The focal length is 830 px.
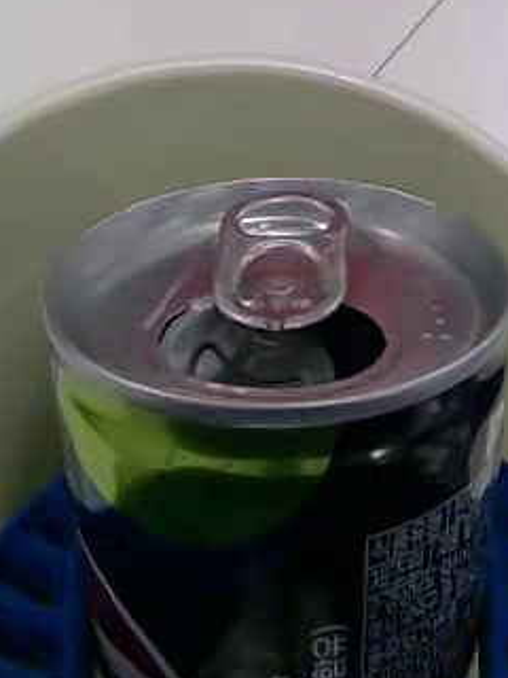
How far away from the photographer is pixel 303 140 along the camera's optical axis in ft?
0.803

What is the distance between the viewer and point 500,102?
1.618ft

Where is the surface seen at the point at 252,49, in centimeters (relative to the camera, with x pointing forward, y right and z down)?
(50.1, -0.1, -18.0)

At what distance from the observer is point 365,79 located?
22.4cm

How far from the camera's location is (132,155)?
0.245 metres

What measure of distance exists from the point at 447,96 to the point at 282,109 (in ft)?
0.960

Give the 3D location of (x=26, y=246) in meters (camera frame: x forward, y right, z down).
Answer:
(0.249, -0.067, -0.028)

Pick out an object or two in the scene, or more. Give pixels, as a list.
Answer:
- can [291,488]

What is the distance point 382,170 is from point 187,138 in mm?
59

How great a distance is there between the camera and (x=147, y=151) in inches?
9.64

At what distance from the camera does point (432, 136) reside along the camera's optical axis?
0.226m

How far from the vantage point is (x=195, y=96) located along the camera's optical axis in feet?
0.758

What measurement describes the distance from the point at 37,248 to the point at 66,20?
1.009 feet

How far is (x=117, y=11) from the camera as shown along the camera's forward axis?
50.6cm
